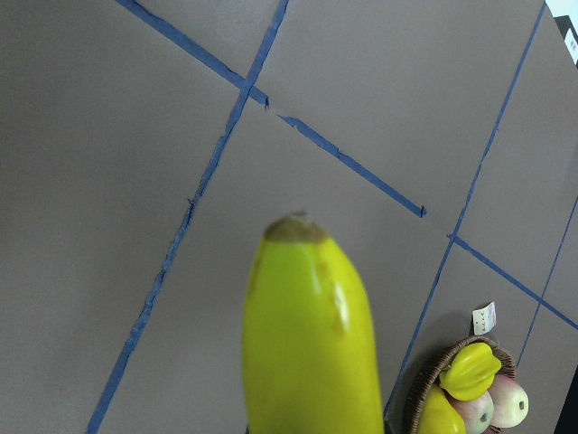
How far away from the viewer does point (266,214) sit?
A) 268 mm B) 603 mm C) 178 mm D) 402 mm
D

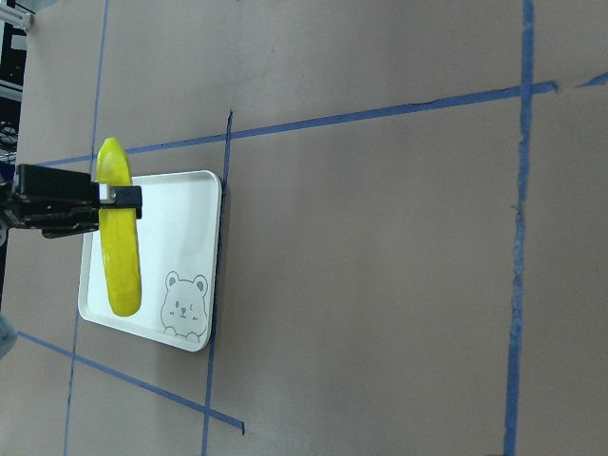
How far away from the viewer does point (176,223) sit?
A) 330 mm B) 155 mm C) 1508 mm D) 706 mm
D

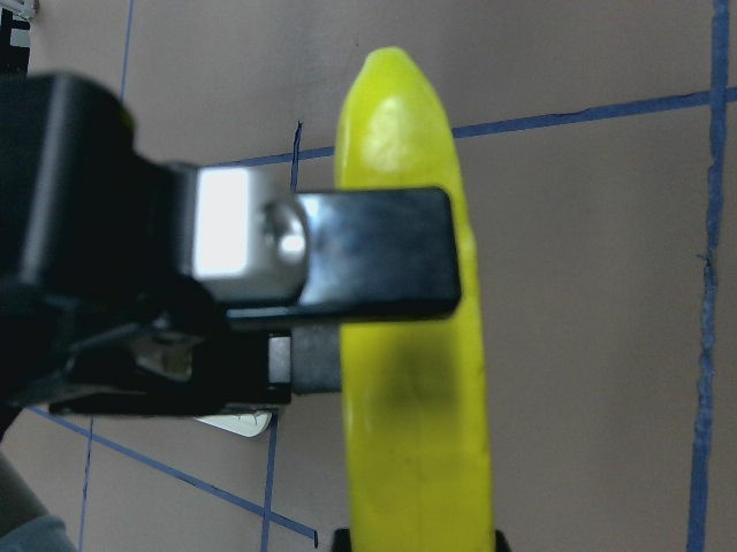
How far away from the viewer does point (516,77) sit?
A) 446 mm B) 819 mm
A

